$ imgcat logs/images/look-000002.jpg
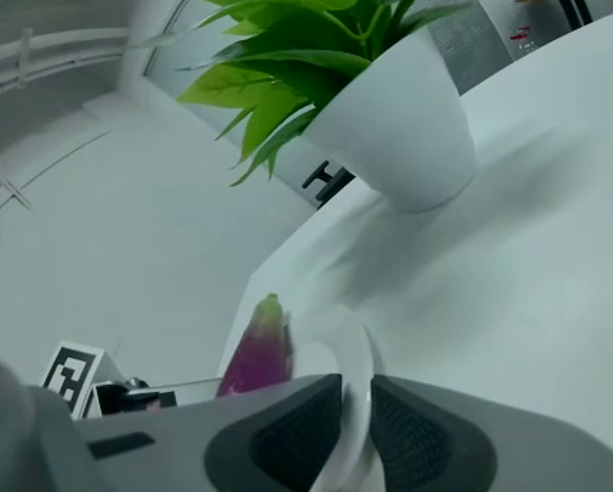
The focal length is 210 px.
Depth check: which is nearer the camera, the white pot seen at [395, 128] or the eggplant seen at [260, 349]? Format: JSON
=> {"value": "white pot"}
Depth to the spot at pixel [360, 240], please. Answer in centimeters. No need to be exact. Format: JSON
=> {"value_cm": 20}
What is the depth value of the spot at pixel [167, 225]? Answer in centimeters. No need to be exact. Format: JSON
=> {"value_cm": 141}
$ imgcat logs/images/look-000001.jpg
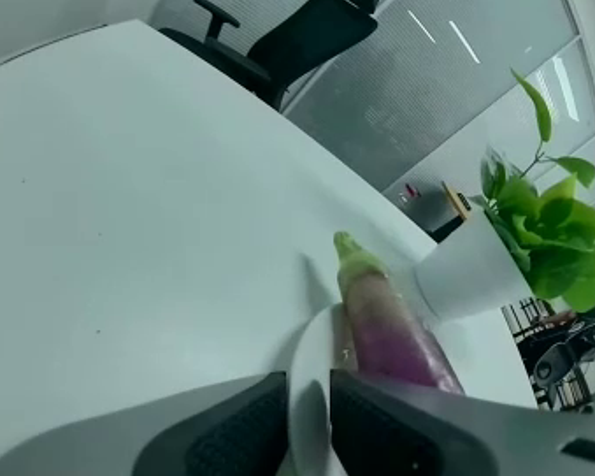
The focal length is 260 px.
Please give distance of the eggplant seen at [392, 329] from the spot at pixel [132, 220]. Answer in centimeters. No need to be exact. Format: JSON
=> {"value_cm": 13}
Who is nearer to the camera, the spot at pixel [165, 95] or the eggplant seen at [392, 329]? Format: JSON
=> {"value": "eggplant seen at [392, 329]"}
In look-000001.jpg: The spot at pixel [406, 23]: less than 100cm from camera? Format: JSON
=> {"value": false}
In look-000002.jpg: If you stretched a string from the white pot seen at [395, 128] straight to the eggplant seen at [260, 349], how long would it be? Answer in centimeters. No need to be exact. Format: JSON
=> {"value_cm": 17}
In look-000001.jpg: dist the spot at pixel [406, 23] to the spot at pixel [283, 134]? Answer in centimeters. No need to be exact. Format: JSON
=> {"value_cm": 179}
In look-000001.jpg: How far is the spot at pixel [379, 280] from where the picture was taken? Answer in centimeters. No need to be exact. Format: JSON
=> {"value_cm": 13}
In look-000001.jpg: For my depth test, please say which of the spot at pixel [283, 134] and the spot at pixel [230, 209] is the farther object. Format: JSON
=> {"value": "spot at pixel [283, 134]"}
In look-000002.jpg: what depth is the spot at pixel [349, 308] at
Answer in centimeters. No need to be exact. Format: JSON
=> {"value_cm": 15}
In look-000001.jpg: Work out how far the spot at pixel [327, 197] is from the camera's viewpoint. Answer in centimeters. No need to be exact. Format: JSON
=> {"value_cm": 24}
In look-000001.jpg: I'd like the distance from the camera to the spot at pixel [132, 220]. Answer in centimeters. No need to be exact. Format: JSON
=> {"value_cm": 11}
